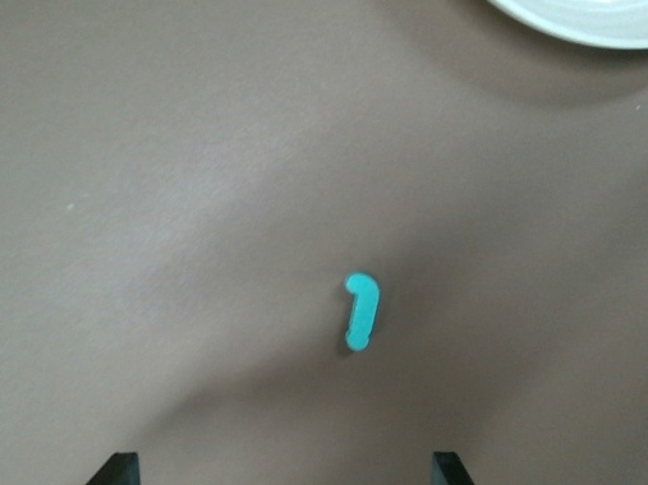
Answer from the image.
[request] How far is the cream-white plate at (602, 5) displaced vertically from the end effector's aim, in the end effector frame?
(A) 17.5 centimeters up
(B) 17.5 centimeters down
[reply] A
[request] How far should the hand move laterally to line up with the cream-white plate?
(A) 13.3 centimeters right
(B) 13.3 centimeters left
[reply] A
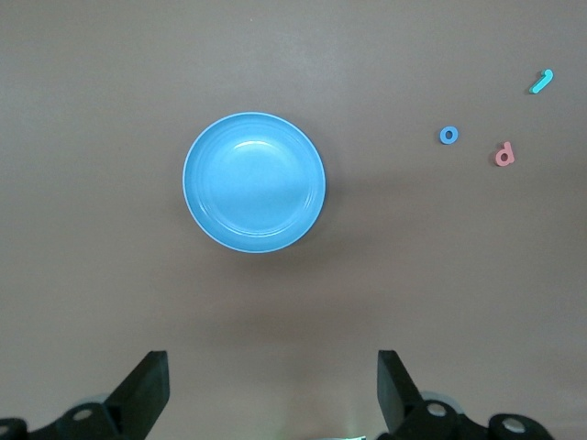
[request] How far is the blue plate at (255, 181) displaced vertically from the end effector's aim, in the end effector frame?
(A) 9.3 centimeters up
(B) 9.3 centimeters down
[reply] A
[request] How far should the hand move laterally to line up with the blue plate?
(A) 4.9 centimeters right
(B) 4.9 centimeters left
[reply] B
